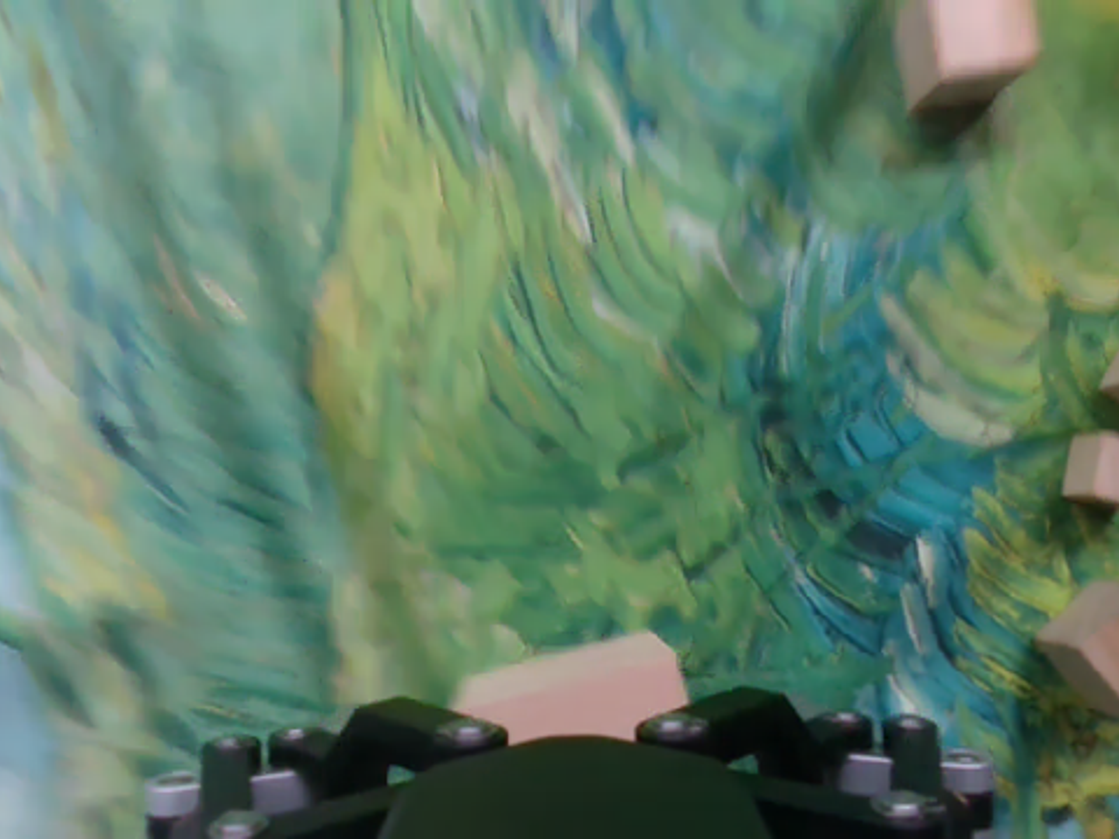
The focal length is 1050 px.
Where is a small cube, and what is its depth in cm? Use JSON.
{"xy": [963, 38], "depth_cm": 32.2}
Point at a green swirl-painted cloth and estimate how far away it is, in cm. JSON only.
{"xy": [518, 339], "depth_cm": 33.6}
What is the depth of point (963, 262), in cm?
34.7
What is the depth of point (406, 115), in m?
0.340
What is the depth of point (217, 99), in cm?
33.5
